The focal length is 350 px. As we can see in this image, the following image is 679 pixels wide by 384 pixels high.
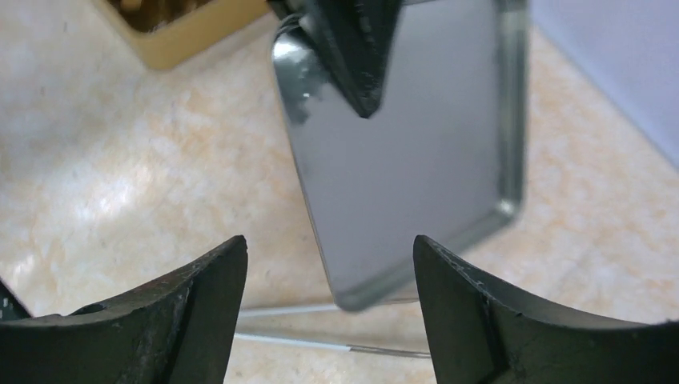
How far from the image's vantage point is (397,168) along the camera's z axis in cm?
22.6

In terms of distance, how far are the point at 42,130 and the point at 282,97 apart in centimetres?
32.6

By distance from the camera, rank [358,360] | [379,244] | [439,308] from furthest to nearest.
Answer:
1. [358,360]
2. [379,244]
3. [439,308]

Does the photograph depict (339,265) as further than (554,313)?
Yes

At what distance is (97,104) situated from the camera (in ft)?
1.20

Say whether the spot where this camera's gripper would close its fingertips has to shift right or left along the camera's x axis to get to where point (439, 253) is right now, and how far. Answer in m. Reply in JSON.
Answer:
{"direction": "right", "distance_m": 0.038}

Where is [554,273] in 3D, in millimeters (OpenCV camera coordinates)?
(264, 97, 422)

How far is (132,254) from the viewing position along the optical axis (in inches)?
13.25

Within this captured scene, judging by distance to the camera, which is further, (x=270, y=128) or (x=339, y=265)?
(x=270, y=128)

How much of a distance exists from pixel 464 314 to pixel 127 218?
35.1cm

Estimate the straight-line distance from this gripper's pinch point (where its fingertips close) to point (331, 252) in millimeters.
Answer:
72

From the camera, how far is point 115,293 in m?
0.33

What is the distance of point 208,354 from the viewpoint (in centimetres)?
10.2

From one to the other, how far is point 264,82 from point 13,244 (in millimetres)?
294

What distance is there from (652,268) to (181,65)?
645 millimetres

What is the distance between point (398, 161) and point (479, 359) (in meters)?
0.15

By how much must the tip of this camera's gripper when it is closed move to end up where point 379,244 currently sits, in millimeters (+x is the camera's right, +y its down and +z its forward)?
(32, 14, 89)

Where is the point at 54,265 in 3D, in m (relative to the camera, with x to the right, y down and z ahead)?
(-0.268, 0.067, 0.321)

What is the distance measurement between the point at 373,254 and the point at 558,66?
1.528ft

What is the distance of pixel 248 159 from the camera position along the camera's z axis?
0.38 metres

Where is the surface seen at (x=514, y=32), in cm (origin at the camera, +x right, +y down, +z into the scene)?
(12.2, -11.3, 23.9)

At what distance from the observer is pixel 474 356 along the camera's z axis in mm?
85

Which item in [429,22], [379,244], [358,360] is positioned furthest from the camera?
[358,360]

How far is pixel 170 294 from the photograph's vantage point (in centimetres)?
8.3

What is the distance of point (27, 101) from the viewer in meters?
0.35

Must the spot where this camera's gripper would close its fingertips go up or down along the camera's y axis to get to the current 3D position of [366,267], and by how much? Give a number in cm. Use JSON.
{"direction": "down", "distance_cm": 3.0}
